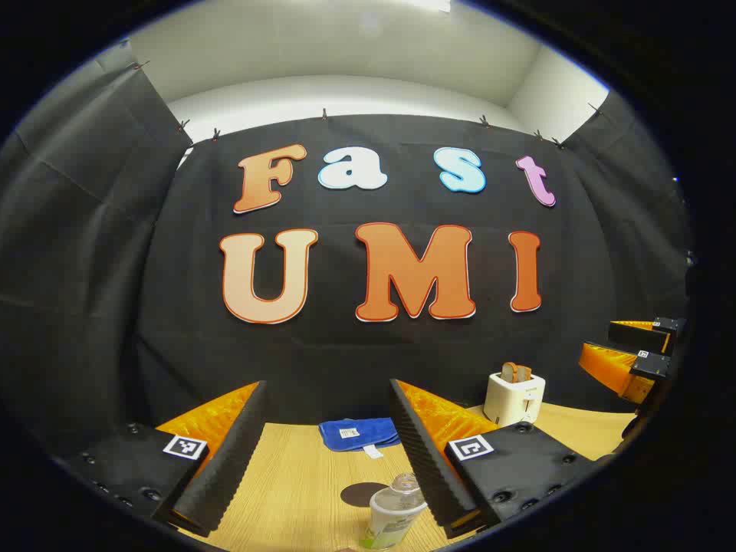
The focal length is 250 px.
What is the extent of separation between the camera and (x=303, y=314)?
609mm

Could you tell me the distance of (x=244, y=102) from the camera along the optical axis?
0.960 metres

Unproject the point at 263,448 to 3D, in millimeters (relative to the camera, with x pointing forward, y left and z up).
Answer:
(418, 232, -485)

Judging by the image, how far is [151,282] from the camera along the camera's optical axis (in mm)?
573

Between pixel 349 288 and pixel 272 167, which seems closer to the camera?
pixel 349 288

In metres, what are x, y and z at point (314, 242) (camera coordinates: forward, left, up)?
(0.665, 0.147, 0.106)

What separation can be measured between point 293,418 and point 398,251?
0.621 metres

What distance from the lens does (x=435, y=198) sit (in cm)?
73.4

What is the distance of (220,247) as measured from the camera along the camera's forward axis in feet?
2.142

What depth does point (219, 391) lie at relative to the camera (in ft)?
1.803

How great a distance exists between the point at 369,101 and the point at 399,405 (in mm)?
1462

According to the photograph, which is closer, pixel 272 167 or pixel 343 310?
pixel 343 310

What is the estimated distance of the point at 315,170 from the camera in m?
0.771

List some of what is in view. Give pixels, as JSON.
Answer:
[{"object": "wooden table", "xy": [298, 491]}]

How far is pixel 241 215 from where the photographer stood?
699 mm

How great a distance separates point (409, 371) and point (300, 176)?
77.9 centimetres

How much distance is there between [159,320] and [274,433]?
1.735 ft
